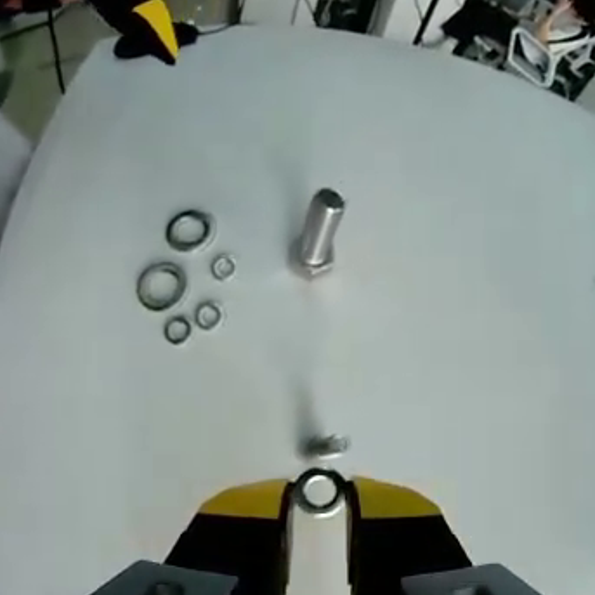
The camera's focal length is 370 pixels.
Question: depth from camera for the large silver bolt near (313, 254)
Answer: 234mm

